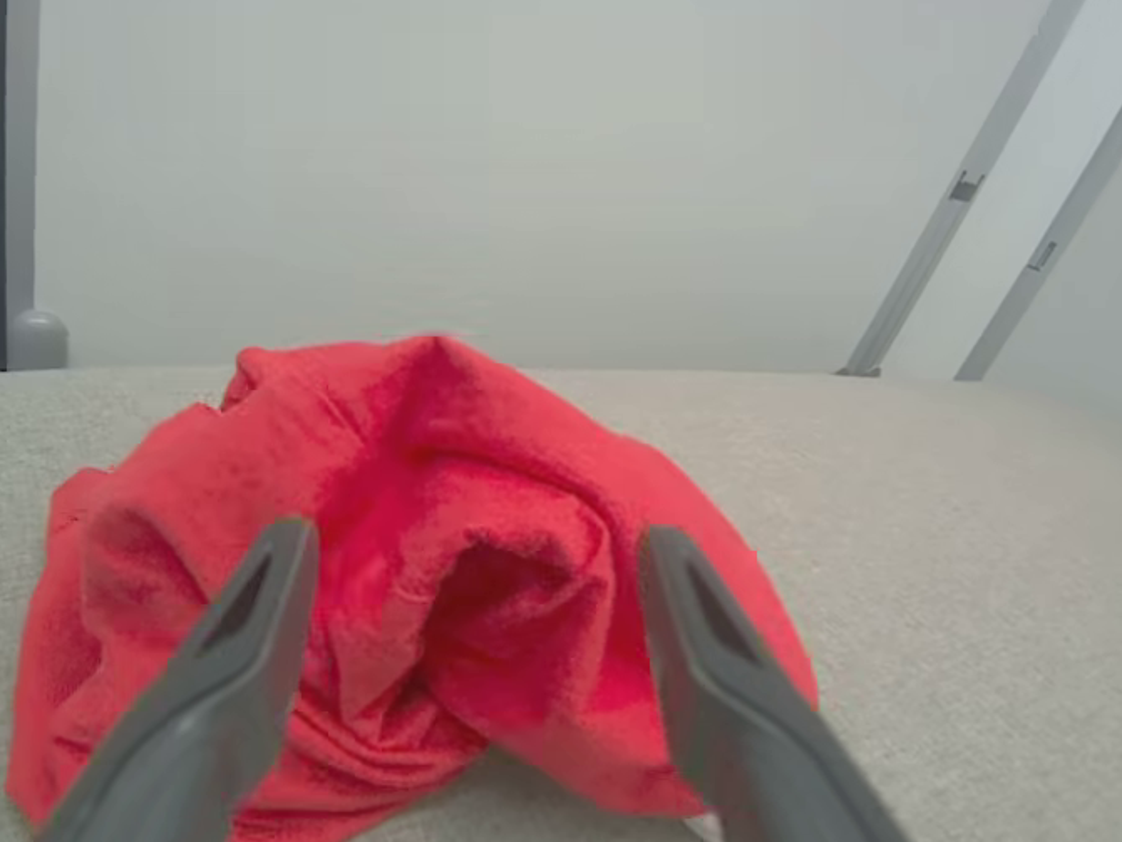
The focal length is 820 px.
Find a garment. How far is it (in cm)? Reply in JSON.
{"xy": [478, 499], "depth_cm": 16.6}
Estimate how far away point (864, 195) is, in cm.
98.3
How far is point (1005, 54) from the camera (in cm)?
94.9
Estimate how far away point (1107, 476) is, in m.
0.539
